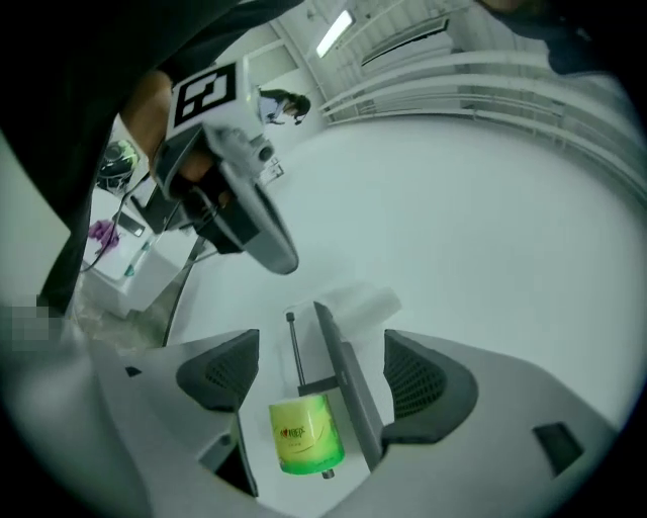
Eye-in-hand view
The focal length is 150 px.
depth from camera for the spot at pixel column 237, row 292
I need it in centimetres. Close to 55 cm.
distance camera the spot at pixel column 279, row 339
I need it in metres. About 0.35 m from the camera.
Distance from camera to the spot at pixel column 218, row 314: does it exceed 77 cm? nope
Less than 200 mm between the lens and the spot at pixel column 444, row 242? nope
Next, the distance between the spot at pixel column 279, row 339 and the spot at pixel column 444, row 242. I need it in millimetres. Best guess: 465 mm.
